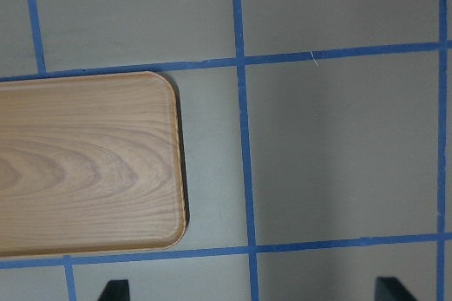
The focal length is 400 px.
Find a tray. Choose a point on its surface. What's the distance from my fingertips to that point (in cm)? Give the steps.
Where the fingertips would meet: at (249, 288), depth ≈ 16.0 cm
Tray: at (60, 164), depth ≈ 49.9 cm
Forward = object depth - fingertip depth = 49.9 - 16.0 = 33.9 cm
Right of the fingertips ≈ -21.0 cm
Down from the fingertips ≈ -3.1 cm
Distance = sqrt(forward^2 + right^2 + down^2) = sqrt(33.9^2 + (-21.0)^2 + (-3.1)^2) = 40.0 cm
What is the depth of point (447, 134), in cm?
48.9
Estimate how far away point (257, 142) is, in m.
0.49
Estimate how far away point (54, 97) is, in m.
0.49
